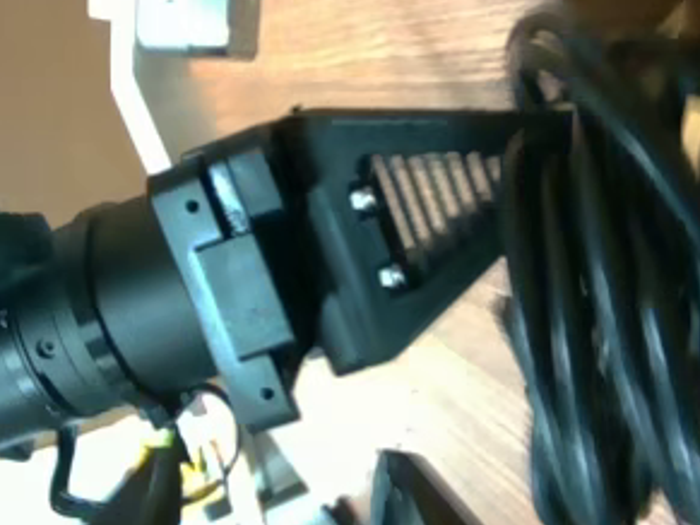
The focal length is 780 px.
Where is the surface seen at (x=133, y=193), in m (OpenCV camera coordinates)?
(-0.260, -0.082, 0.913)

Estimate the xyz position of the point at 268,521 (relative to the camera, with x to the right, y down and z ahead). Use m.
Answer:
(-0.245, 0.751, 2.328)

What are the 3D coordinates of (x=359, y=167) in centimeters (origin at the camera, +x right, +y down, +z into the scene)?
(0.2, -2.3, 19.1)

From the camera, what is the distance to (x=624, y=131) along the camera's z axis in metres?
0.131

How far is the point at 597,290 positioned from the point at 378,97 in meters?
0.217

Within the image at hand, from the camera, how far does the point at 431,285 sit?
0.198m

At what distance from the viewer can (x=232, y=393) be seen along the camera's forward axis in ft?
0.582

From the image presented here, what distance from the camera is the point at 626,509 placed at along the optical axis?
0.434ft

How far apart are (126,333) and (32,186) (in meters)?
0.745

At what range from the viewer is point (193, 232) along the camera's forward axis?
16.9cm

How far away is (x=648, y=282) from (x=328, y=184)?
8.3 centimetres

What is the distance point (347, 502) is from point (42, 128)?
53.4cm

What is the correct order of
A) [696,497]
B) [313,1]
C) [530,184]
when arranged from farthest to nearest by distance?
[313,1] → [530,184] → [696,497]

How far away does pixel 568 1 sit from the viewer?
0.205m

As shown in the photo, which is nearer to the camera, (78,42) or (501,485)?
(501,485)

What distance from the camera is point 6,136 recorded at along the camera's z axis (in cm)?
84.4

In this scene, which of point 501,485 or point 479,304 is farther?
point 501,485

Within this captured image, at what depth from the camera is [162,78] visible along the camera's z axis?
0.198 m

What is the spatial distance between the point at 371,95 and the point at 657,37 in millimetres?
178

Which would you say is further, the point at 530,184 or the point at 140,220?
the point at 140,220

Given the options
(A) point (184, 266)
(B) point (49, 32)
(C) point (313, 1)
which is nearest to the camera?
(A) point (184, 266)

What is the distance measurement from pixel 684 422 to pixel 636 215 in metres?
0.034

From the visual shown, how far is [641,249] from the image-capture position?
5.16 inches
